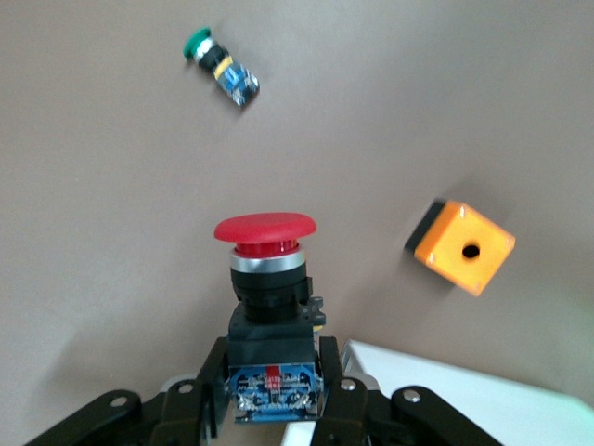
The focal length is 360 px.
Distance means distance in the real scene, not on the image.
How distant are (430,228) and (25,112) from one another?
46.2 cm

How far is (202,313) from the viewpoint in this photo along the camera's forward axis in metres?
0.44

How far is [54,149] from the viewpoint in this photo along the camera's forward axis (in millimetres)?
387

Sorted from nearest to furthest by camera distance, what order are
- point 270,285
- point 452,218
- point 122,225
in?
point 270,285, point 452,218, point 122,225

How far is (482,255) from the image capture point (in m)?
0.39

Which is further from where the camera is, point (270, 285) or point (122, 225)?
point (122, 225)

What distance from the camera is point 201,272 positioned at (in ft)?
1.41

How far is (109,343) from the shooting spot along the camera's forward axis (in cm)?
43.5

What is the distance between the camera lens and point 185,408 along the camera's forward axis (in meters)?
0.11

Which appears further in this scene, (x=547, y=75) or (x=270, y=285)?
(x=547, y=75)

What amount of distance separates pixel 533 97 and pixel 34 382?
27.26 inches

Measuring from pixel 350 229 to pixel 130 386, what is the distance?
33.7 cm

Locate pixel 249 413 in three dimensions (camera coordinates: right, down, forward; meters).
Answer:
(-0.019, 0.073, 0.138)

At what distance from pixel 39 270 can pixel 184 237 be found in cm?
17.0

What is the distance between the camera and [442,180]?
43.4cm

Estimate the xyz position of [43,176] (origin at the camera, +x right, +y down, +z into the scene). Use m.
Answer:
(-0.281, -0.053, 0.391)

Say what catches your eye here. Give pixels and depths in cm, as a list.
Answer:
- red button (266, 269): 13.4 cm

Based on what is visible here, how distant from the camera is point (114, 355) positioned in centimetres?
43.8
